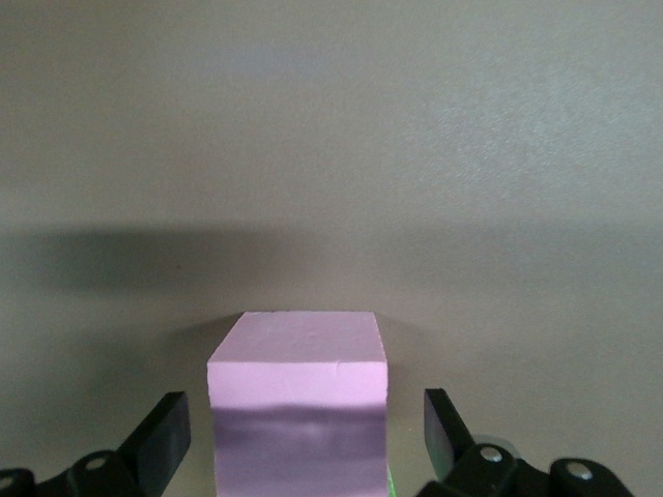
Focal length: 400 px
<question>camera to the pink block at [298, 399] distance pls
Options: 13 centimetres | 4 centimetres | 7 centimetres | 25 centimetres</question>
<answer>13 centimetres</answer>
